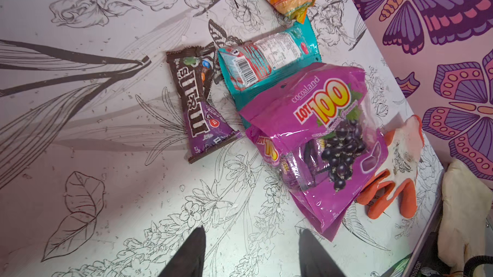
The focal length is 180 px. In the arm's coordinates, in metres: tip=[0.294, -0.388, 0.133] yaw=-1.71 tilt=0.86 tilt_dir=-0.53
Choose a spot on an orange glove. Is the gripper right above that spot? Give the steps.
Orange glove: at (395, 175)
Where the gripper would land: (208, 217)
Error right in the picture ≈ 0.304 m
Error up in the picture ≈ 0.051 m
Picture right, in the arm's axes = (cos(yaw), sin(yaw)) = (cos(-1.71), sin(-1.71)) = (-0.139, -0.990)
Picture up, in the arm's axes = (-sin(yaw), cos(yaw)) = (0.990, -0.139)
Move = error right × picture right + error up × picture up = 0.304 × (-0.139, -0.990) + 0.051 × (0.990, -0.139) = (0.008, -0.308) m
Target = tip + move = (0.294, -0.388) + (0.008, -0.308) = (0.302, -0.696) m
Length of the move = √(0.008² + (-0.308)²) = 0.308 m
Lined up (within 0.02 m)? 0.308 ≥ 0.02, so no
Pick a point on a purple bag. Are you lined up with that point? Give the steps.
Purple bag: at (315, 134)
Where the gripper would land: (208, 217)
Error right in the picture ≈ 0.082 m
Error up in the picture ≈ 0.074 m
Picture right, in the arm's axes = (cos(yaw), sin(yaw)) = (cos(-1.71), sin(-1.71)) = (-0.139, -0.990)
Picture up, in the arm's axes = (-sin(yaw), cos(yaw)) = (0.990, -0.139)
Move = error right × picture right + error up × picture up = 0.082 × (-0.139, -0.990) + 0.074 × (0.990, -0.139) = (0.062, -0.091) m
Target = tip + move = (0.294, -0.388) + (0.062, -0.091) = (0.356, -0.479) m
Length of the move = √(0.062² + (-0.091)²) = 0.110 m
Lined up (within 0.02 m)? 0.110 ≥ 0.02, so no
